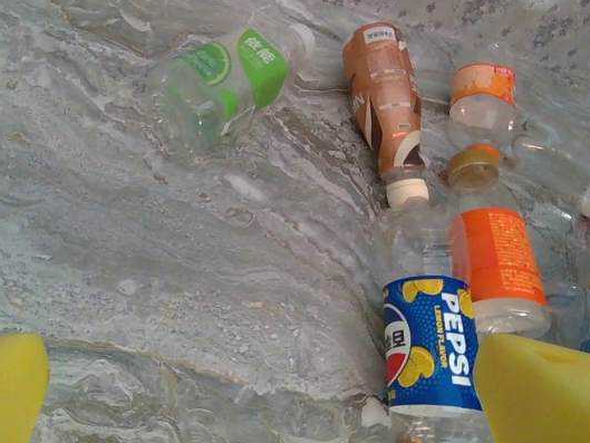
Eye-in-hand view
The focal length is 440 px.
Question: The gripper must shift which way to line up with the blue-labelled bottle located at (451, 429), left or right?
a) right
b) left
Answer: a) right

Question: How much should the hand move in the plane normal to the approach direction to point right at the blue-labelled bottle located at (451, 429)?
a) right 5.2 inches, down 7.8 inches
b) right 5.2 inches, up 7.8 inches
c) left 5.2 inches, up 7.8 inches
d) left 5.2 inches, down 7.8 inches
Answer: a) right 5.2 inches, down 7.8 inches

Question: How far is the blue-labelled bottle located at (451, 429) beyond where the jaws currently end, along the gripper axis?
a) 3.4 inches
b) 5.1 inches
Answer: b) 5.1 inches

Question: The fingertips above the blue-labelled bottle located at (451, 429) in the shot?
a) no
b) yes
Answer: b) yes

